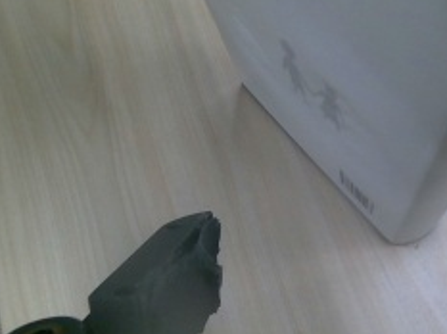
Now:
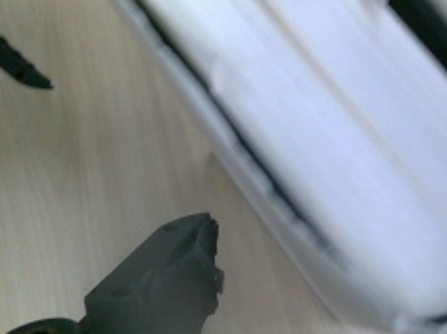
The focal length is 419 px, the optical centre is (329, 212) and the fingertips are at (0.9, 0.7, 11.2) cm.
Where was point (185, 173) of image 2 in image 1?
[214, 110]
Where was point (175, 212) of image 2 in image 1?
[208, 148]
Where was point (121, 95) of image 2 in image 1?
[142, 33]
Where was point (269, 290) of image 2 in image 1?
[313, 218]
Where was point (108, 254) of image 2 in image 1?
[143, 197]
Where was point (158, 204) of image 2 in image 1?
[190, 141]
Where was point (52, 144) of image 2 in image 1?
[78, 91]
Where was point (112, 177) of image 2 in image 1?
[140, 119]
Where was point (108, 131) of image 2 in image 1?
[133, 74]
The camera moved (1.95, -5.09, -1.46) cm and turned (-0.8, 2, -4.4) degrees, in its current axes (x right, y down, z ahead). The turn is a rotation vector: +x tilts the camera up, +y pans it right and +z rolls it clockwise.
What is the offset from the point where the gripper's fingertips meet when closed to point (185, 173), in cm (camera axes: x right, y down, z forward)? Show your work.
Same point in image 1: (214, 110)
Lens distortion: small
With the camera's turn undone = (214, 110) rotated by (0.8, -2, 4.4) degrees = (206, 94)
Parallax in y = 94 - 173 = -79 px
Pixels from centre = 94 - 212 = -118 px
Depth = (focal length × move down - pixels from centre × move ahead) / parallax = (419 × (-5.09) - (-118) × (-1.46)) / (-79) = (-2132.71 - 172.28) / (-79) = -2304.99 / (-79) = 29.2 cm
Right of the camera = (x - centre x) × depth / focal length = (185 - 329) × 29.2 / 419 = -10.0 cm
Down from the camera = (y - centre y) × depth / focal length = (173 - 212) × 29.2 / 419 = -2.7 cm
Offset = (right, down, depth) - fingertips = (-10.0, -2.7, 29.2) - (0.9, 0.7, 11.2) = (-10.9, -3.4, 18.0) cm
Would the fingertips close on that exact spot? no
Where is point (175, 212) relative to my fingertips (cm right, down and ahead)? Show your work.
Same point in image 1: (208, 148)
Lens distortion: small
With the camera's turn undone = (208, 148) rotated by (0.8, -2, 4.4) degrees = (197, 132)
Parallax in y = 132 - 212 = -80 px
Pixels from centre = 132 - 212 = -80 px
Depth = (focal length × move down - pixels from centre × move ahead) / parallax = (419 × (-5.09) - (-80) × (-1.46)) / (-80) = (-2132.71 - 116.8) / (-80) = -2249.51 / (-80) = 28.1 cm
Right of the camera = (x - centre x) × depth / focal length = (175 - 329) × 28.1 / 419 = -10.3 cm
Down from the camera = (y - centre y) × depth / focal length = (212 - 212) × 28.1 / 419 = 0.0 cm
Offset = (right, down, depth) - fingertips = (-10.3, 0.0, 28.1) - (0.9, 0.7, 11.2) = (-11.2, -0.7, 16.9) cm
Would the fingertips close on that exact spot? no
